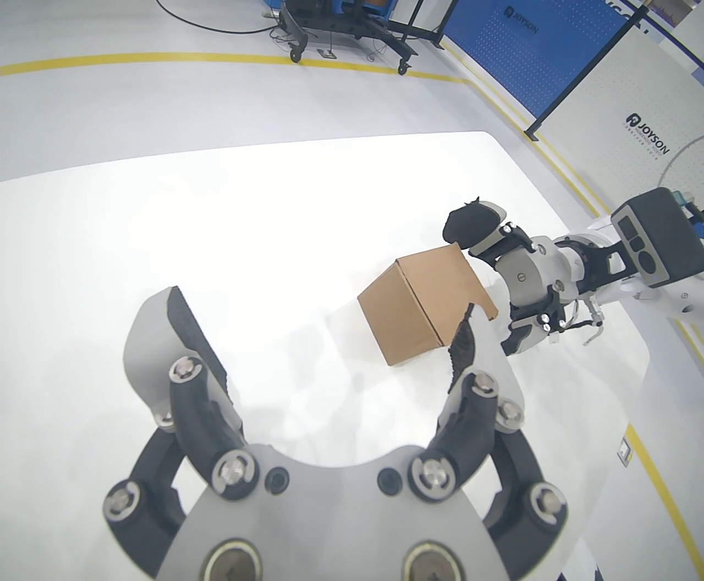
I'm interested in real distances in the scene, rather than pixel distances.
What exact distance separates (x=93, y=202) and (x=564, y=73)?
11.146ft

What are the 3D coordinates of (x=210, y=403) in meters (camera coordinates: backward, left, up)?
(-0.076, 0.037, -0.032)

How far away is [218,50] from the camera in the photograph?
1.424 m

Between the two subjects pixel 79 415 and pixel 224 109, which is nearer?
pixel 79 415

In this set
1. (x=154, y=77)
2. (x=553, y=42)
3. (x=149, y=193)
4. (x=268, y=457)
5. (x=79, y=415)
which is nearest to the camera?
(x=268, y=457)

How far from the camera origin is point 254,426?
205mm

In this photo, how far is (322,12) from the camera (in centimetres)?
168.3

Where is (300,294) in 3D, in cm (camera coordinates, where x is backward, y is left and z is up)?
(-26.5, 3.7, 0.1)

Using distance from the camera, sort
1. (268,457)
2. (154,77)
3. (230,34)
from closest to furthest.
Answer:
(268,457) → (154,77) → (230,34)

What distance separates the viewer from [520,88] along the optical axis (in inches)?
92.77

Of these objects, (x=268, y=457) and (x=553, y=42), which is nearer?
(x=268, y=457)

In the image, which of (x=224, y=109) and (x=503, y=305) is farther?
(x=224, y=109)

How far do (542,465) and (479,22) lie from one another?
3.777 meters

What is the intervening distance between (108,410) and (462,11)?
4038 mm

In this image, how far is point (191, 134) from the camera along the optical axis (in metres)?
1.096

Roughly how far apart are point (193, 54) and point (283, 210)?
5.771 feet

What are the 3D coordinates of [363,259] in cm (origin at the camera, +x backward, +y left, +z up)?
(-31.2, -3.2, 4.2)

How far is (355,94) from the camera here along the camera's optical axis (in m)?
1.671

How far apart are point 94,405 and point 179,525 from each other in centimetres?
17.2

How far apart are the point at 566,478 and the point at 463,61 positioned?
3.783 metres

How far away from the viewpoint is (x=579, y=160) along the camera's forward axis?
7.286 feet

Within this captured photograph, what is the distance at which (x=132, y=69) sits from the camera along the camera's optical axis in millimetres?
1158

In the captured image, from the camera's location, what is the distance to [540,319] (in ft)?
0.739
